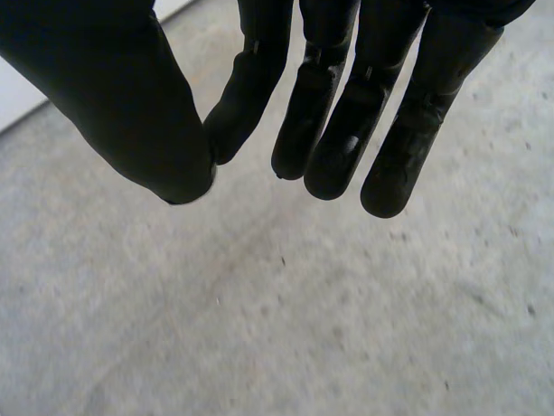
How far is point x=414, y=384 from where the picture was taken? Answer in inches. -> About 17.4 in
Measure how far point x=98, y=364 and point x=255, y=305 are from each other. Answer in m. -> About 0.238 m
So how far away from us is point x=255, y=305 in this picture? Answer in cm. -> About 51.5 cm
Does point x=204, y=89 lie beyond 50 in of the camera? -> No
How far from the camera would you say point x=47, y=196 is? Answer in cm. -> About 66.2 cm
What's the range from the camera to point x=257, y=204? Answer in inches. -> About 23.4 in
